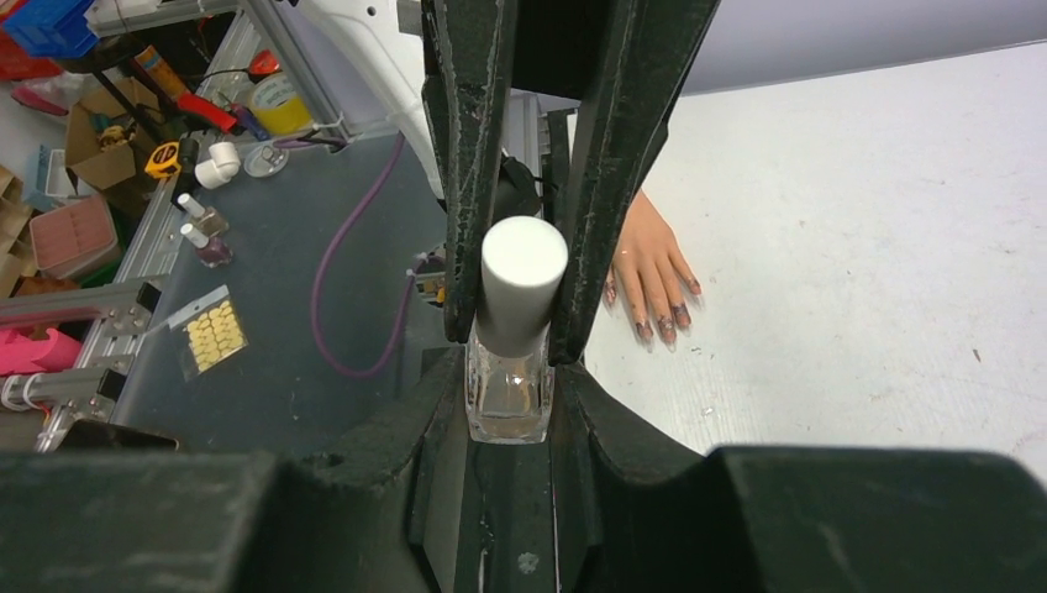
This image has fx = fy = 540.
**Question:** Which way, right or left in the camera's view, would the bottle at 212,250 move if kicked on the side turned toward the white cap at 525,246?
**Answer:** Left.

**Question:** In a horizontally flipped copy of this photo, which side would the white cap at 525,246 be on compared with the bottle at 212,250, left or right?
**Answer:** Left.

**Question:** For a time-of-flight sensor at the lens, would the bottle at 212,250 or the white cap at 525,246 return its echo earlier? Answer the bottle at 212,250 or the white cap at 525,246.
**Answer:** The white cap.

